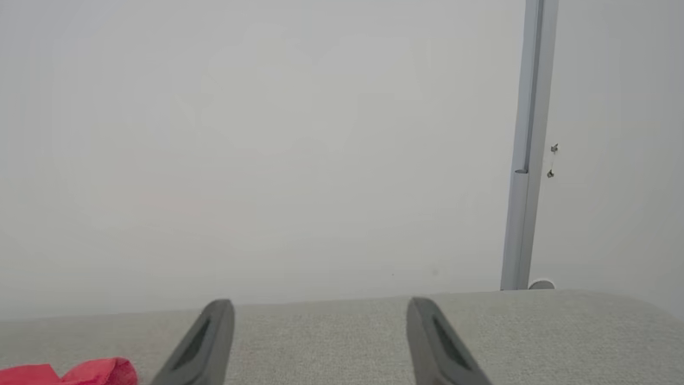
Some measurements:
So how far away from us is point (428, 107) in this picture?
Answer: Approximately 59.4 cm.
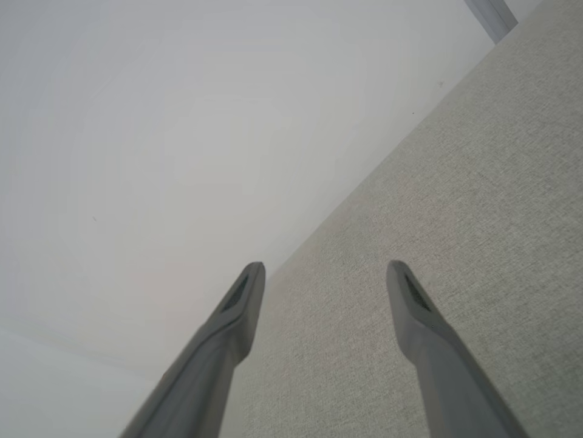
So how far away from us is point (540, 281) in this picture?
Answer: Approximately 15.5 cm.
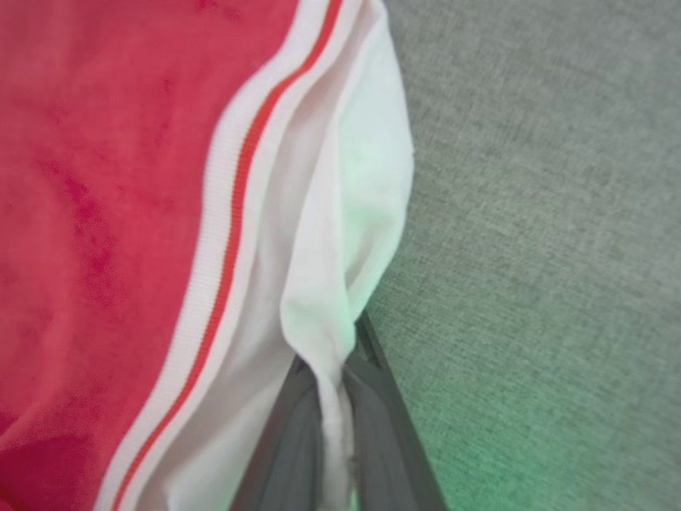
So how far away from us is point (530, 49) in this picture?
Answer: Approximately 9.8 cm.
